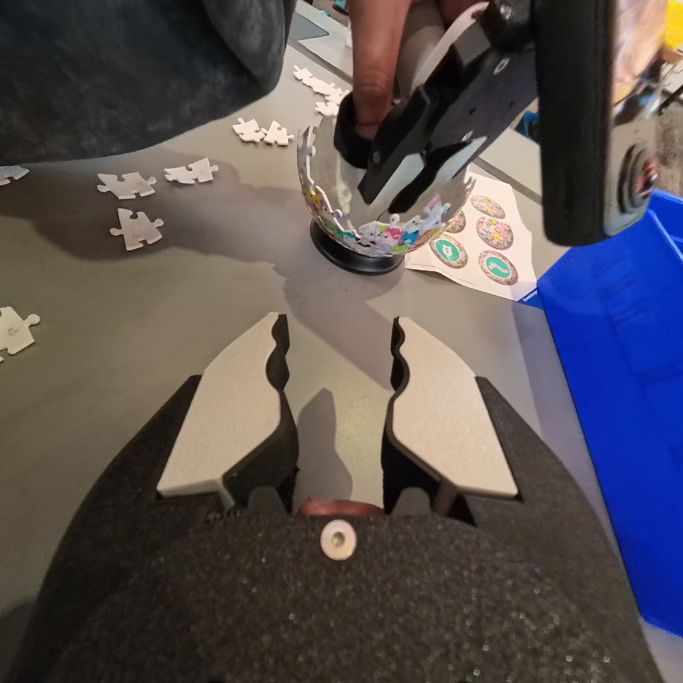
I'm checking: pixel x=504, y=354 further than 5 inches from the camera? yep
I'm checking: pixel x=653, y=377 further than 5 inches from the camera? yep
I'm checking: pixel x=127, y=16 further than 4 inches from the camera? yep
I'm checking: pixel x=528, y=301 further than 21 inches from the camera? nope
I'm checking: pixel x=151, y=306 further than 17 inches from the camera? nope
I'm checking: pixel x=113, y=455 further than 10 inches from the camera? nope
